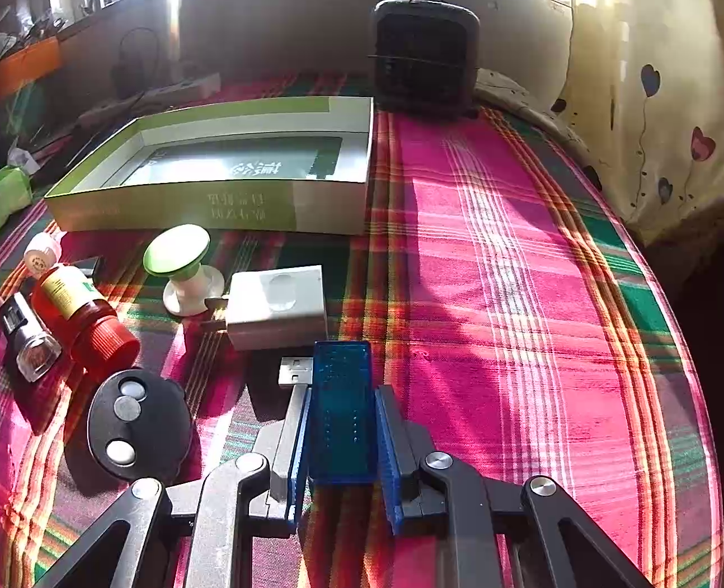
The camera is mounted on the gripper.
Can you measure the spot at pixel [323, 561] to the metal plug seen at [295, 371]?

0.071 meters

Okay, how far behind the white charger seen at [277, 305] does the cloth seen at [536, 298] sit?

0.035 meters

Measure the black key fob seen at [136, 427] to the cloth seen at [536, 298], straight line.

0.191 meters

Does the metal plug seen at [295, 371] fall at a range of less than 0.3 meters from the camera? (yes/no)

yes

